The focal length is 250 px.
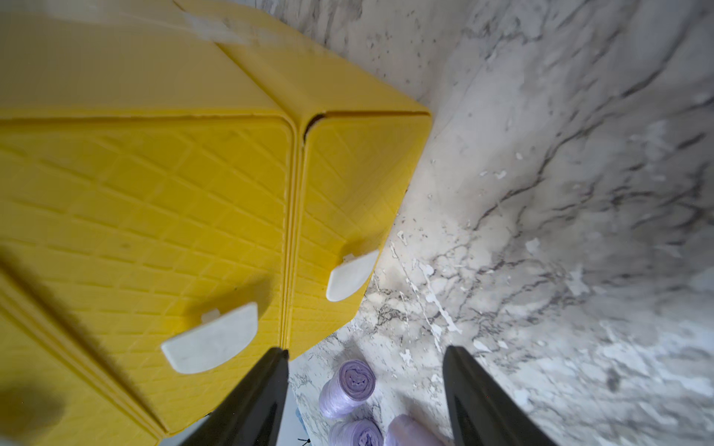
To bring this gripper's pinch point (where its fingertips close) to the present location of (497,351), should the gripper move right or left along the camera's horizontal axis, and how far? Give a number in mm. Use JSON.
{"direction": "right", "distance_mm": 74}

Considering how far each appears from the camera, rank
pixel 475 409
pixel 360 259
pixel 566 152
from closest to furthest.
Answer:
pixel 475 409
pixel 566 152
pixel 360 259

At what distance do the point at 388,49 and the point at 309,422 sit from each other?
0.602m

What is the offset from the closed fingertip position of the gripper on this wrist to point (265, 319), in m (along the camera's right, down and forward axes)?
(-0.051, -0.001, 0.040)

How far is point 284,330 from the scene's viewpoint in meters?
0.157

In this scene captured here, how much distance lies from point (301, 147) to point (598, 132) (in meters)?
0.100

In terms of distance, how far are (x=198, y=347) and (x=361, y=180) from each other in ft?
0.310

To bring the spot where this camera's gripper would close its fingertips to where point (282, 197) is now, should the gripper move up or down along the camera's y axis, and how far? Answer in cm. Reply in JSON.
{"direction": "up", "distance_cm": 5.9}

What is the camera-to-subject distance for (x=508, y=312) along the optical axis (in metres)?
0.123

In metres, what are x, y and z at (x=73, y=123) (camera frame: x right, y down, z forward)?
(-0.057, -0.018, 0.050)

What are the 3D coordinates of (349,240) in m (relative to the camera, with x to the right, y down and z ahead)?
(-0.005, 0.010, 0.139)

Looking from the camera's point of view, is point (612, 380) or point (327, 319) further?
point (327, 319)

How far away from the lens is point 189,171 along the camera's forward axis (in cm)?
6.8

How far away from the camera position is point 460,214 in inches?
5.14

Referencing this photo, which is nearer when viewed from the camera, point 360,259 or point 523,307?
point 523,307

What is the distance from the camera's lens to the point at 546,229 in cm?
10.2

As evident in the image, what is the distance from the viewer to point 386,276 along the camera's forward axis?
7.46 inches

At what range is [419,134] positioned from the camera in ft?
0.406

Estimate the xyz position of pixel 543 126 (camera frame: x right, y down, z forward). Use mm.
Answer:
(70, -34, 95)

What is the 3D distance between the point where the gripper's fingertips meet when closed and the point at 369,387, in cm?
17.2

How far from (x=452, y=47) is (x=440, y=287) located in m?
0.118

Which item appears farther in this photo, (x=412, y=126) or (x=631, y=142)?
(x=412, y=126)

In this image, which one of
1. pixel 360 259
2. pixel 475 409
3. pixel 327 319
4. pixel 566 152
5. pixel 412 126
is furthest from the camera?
pixel 327 319

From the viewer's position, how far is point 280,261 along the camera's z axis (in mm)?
114

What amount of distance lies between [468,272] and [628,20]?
10.4cm

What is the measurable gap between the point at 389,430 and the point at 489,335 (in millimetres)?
129

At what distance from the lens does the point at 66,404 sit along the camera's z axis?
87 millimetres
